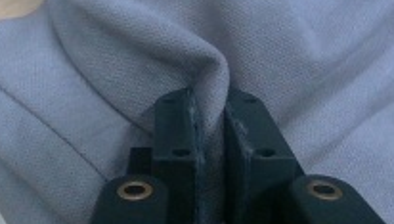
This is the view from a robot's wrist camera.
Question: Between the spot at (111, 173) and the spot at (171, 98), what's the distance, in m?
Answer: Looks like 0.021 m.

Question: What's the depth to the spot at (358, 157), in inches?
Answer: 4.0 in, roughly.

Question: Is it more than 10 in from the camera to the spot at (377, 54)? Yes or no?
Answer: no

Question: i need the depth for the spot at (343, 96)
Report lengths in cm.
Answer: I'd say 10.5 cm.

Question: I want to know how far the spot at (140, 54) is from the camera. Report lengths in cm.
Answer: Estimated at 9.6 cm.

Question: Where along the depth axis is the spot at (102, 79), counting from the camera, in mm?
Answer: Maybe 96 mm.

